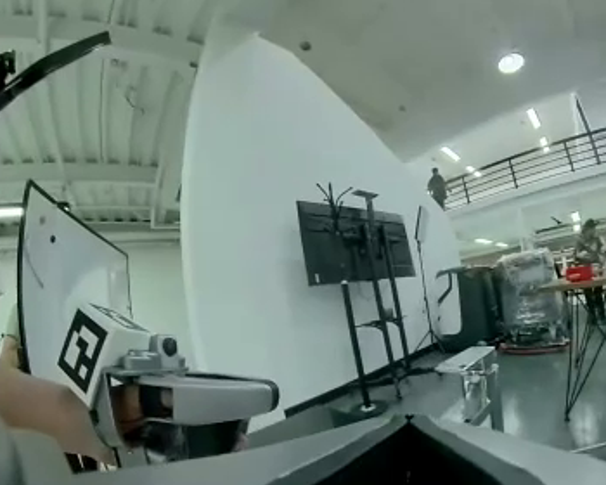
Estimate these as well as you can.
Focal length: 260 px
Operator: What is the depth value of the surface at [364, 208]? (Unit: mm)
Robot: 2690
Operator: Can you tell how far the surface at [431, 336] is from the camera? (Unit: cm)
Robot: 271.5
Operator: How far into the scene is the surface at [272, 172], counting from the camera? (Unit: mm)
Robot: 2346
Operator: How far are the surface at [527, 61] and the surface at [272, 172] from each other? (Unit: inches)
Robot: 229.9
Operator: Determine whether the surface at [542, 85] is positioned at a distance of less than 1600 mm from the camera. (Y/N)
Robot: N
